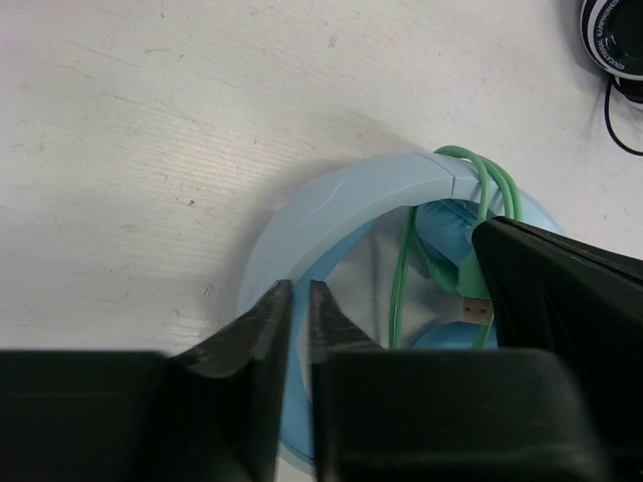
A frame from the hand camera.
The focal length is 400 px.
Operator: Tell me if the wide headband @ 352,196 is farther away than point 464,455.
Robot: yes
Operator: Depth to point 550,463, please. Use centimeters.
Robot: Its depth is about 2.9 centimeters.
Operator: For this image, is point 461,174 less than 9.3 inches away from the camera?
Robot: yes
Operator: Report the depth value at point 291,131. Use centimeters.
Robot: Around 21.4 centimeters.
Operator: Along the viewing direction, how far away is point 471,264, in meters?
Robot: That's 0.171 meters.
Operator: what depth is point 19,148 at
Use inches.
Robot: Maybe 6.5 inches.
